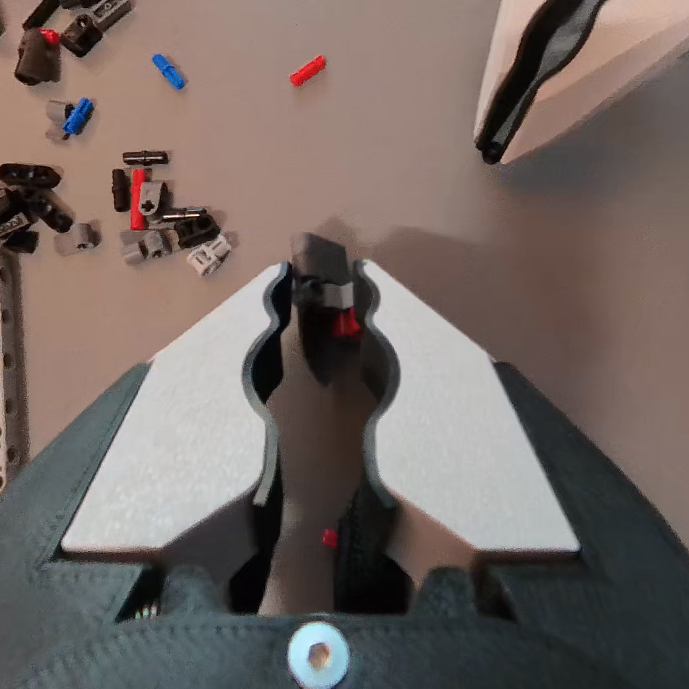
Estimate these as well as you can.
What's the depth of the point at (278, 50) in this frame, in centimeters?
From where the picture was taken, the point at (278, 50) is about 19.1 centimeters away.
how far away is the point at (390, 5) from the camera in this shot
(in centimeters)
The range from the camera to the point at (390, 5) is 19.4 centimeters.
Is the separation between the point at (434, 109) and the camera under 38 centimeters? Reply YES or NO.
YES.
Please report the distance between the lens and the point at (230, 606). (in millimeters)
From the lens, the point at (230, 606) is about 157 millimeters away.
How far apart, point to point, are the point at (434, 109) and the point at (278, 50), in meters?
The straight-line distance between the point at (434, 109) and the point at (278, 50) is 0.068 meters.
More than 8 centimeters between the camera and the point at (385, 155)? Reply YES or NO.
YES.
